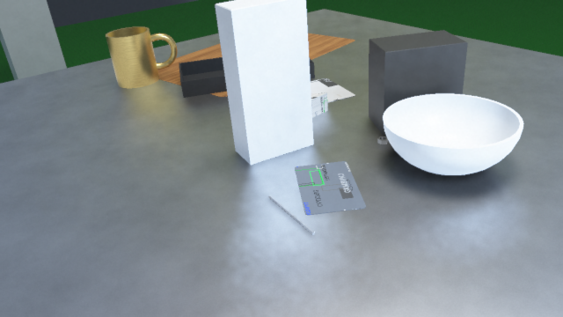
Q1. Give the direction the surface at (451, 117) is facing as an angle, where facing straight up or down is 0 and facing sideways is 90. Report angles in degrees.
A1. 59°

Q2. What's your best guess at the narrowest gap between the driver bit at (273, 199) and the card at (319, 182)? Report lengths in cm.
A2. 0.9 cm

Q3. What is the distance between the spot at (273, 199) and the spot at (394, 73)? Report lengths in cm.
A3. 19.1 cm

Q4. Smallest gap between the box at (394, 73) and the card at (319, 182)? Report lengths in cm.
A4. 7.1 cm

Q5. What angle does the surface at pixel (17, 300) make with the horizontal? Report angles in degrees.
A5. 0°

